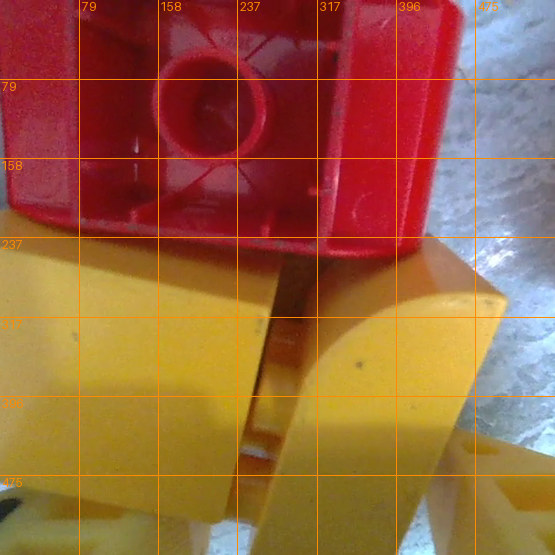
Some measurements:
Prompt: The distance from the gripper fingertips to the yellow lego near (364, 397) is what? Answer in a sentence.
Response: I estimate 1.8 inches.

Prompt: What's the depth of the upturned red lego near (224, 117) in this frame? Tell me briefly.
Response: 2.6 inches, roughly.

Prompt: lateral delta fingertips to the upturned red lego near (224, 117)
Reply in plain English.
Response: For the upturned red lego near (224, 117): 0.5 inches to the left.

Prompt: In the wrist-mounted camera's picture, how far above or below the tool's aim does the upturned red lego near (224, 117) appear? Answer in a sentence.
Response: It's 2.5 inches up.

